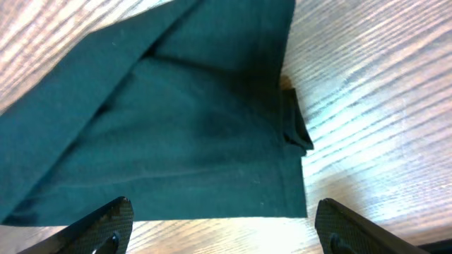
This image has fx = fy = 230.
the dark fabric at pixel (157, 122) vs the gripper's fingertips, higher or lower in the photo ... higher
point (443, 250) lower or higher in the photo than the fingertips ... lower
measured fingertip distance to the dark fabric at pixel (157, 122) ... 11.9 cm
